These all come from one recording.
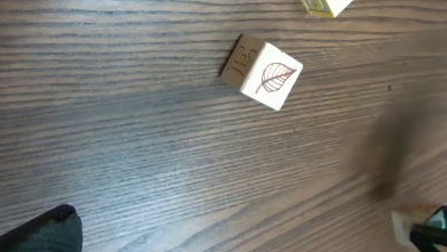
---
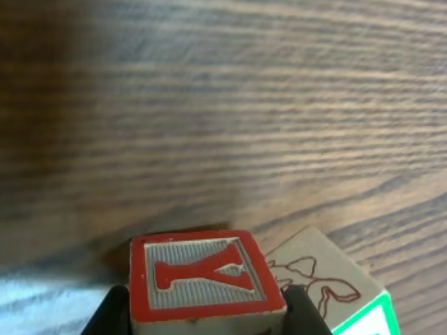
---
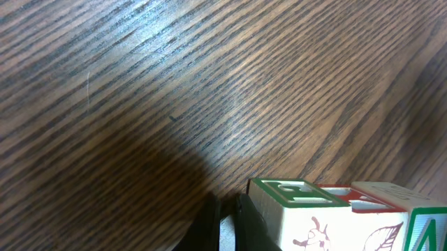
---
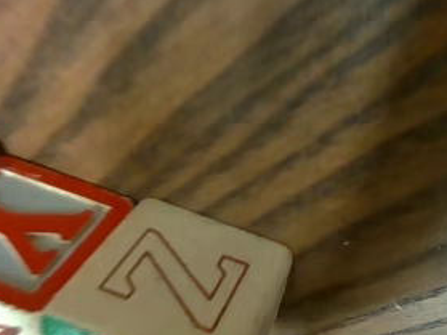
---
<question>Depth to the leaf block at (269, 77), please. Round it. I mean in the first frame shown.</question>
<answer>20 centimeters</answer>
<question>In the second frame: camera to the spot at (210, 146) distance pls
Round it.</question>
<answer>10 centimeters</answer>
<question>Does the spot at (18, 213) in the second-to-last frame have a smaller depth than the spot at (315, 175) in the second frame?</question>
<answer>yes</answer>
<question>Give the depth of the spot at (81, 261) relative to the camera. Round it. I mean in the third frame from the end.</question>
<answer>10 centimeters</answer>
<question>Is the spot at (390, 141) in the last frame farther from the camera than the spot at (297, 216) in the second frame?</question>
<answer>no</answer>
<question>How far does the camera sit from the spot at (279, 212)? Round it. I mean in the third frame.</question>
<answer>8 centimeters</answer>
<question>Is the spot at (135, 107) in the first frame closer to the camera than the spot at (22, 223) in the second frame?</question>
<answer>no</answer>
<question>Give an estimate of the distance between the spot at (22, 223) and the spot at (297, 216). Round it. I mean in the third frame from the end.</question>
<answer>7 centimeters</answer>
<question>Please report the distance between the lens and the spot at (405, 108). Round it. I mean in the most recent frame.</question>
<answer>7 centimeters</answer>
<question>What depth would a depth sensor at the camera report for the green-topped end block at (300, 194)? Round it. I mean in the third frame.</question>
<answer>9 centimeters</answer>
